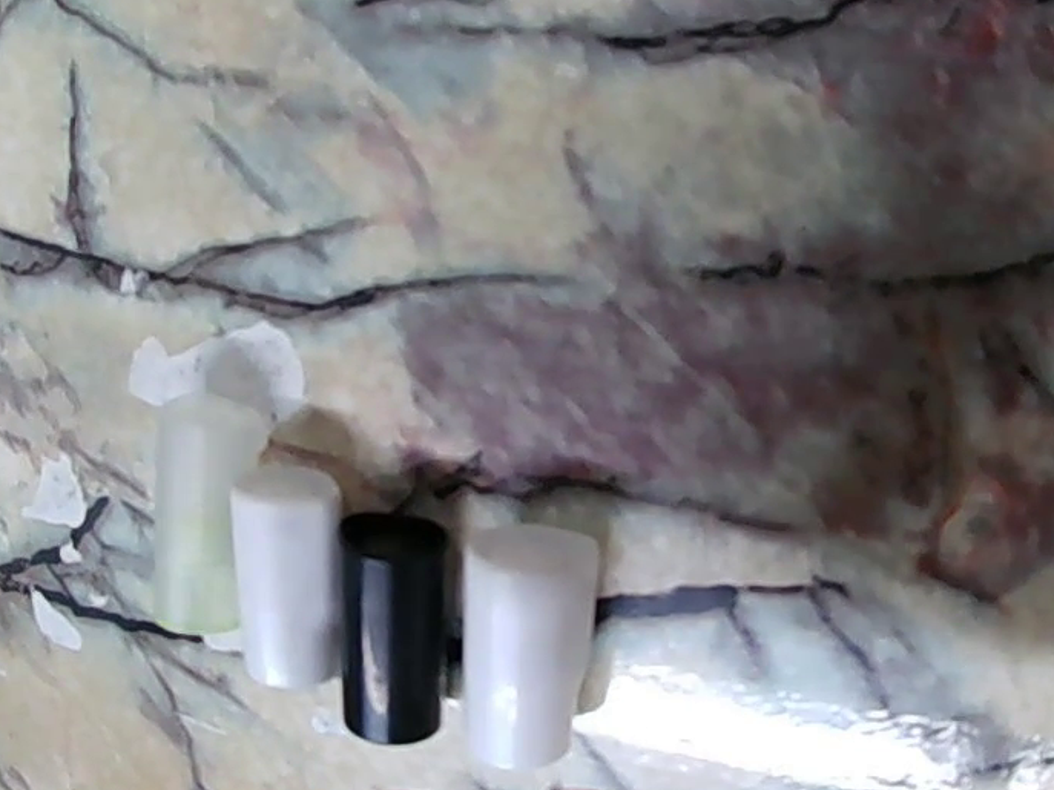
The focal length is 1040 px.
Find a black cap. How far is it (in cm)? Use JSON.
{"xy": [391, 626], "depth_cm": 13.0}
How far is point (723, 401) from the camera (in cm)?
12.2
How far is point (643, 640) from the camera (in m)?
0.129
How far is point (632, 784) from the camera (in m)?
0.131
